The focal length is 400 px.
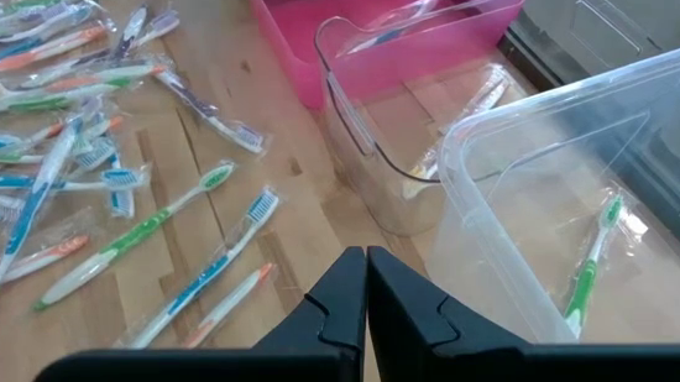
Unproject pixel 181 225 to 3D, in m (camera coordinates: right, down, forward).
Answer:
(-0.135, 0.029, 0.338)

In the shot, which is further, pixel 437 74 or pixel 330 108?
pixel 437 74

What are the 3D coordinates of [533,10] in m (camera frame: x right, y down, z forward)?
(0.199, -0.185, 0.417)

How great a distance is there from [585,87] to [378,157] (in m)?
0.13

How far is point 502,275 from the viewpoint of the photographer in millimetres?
187

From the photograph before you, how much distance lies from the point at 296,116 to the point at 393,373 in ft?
1.14

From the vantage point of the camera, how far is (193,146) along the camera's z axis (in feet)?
1.25

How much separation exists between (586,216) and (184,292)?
13.70 inches

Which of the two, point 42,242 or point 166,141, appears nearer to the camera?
point 42,242

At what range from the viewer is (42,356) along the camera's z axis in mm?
281

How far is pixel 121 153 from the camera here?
0.37m

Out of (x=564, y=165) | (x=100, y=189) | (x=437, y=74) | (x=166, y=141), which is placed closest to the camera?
(x=564, y=165)

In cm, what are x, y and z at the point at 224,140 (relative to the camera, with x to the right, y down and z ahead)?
(-11.1, -4.9, 38.7)

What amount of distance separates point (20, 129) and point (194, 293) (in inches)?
9.76

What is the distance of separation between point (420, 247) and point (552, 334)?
17.2cm

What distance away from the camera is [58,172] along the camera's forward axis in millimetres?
347

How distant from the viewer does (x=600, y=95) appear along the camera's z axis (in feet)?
0.79

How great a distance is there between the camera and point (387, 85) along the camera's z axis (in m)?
0.42

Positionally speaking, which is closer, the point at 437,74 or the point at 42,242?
the point at 42,242

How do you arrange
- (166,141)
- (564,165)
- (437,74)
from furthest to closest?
(437,74) → (166,141) → (564,165)

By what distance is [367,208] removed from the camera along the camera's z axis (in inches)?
14.08

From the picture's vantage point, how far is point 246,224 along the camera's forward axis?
0.34m

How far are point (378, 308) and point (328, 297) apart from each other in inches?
0.79
